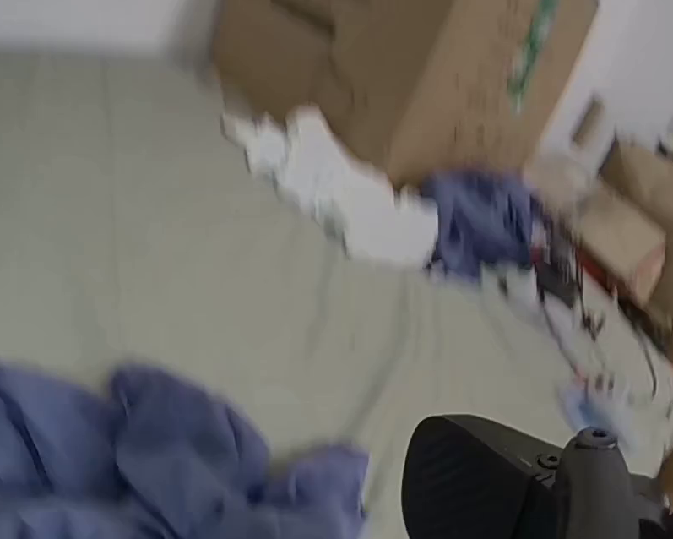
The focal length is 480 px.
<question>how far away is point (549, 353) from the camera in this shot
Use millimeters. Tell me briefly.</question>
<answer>Point (549, 353) lies at roughly 682mm from the camera.</answer>
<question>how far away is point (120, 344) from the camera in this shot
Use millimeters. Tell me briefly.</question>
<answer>Point (120, 344) lies at roughly 372mm from the camera.</answer>
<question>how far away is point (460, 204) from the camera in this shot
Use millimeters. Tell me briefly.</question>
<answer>Point (460, 204) lies at roughly 745mm from the camera.</answer>
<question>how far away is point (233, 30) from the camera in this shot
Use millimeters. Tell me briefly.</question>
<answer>Point (233, 30) lies at roughly 961mm from the camera.</answer>
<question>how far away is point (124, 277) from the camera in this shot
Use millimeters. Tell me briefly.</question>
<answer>Point (124, 277) lies at roughly 425mm from the camera.</answer>
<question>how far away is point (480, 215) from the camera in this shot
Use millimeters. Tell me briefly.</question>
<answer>Point (480, 215) lies at roughly 766mm from the camera.</answer>
